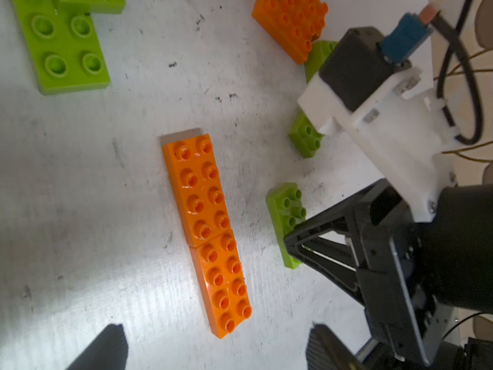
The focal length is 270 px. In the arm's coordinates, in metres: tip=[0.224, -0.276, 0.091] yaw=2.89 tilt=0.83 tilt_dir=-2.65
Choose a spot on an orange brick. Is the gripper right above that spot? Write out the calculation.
Orange brick: at (215, 256)
Where the gripper would land: (134, 286)
Gap right in the image ≈ 0.048 m
Gap up in the image ≈ 0.012 m
Image right, in the arm's axes = (cos(yaw), sin(yaw)) = (cos(2.89), sin(2.89)) = (-0.969, 0.249)
Image up, in the arm's axes = (-sin(yaw), cos(yaw)) = (-0.249, -0.969)
Move = gap right × image right + gap up × image up = 0.048 × (-0.969, 0.249) + 0.012 × (-0.249, -0.969) = (-0.049, 0.000) m
New position = tip + move = (0.224, -0.276) + (-0.049, 0.000) = (0.175, -0.276) m
Distance to move = √((-0.049)² + 0.000²) = 0.049 m
Lined up (within 0.02 m)? 0.049 ≥ 0.02, so no
